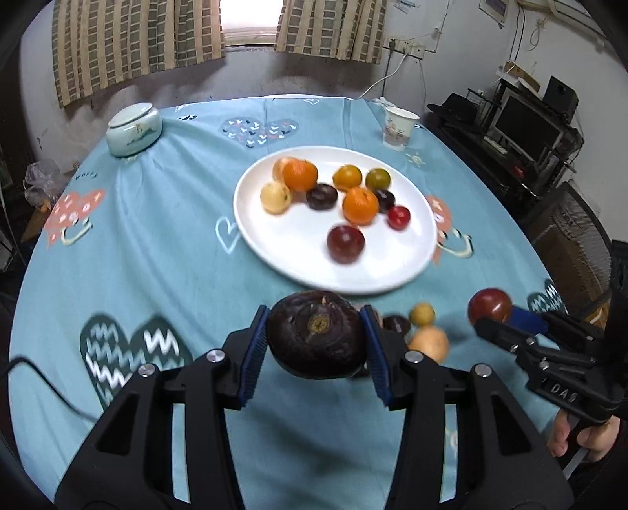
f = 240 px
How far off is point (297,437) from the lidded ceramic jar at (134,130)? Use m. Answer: roughly 0.550 meters
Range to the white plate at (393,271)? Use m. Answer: roughly 0.262 meters
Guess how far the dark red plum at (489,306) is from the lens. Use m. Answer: roughly 0.143 meters
